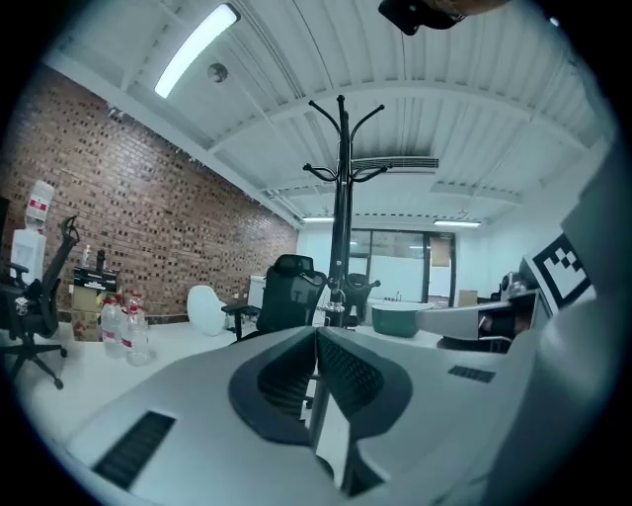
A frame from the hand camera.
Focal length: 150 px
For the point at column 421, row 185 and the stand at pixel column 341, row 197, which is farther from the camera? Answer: The point at column 421, row 185
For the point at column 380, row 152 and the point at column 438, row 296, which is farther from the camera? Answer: The point at column 438, row 296
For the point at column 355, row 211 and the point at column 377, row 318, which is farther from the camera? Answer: The point at column 355, row 211
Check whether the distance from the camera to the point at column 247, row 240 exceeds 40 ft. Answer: No
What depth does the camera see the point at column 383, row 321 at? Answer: 16.2 ft
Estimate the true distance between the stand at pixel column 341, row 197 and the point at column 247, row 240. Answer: 17.5 ft
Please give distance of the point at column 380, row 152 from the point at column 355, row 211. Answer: 13.2 ft
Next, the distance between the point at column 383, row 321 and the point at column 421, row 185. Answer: 15.7 ft
